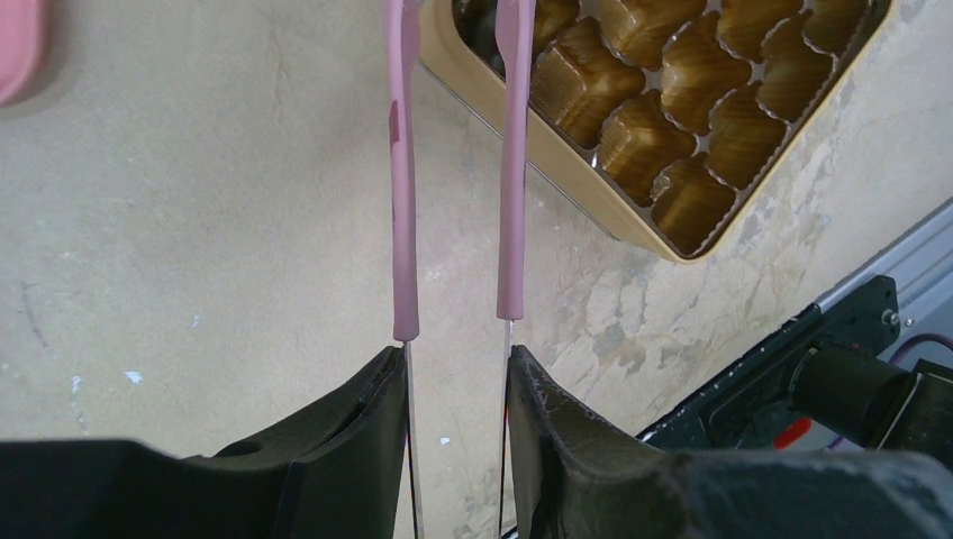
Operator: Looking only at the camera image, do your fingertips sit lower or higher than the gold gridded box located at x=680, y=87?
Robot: lower
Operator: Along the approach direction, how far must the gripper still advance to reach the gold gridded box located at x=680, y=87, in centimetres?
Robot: about 15cm
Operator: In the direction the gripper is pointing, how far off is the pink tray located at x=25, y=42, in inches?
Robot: about 4in
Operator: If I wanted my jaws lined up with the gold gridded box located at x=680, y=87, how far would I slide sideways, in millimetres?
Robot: 108mm right
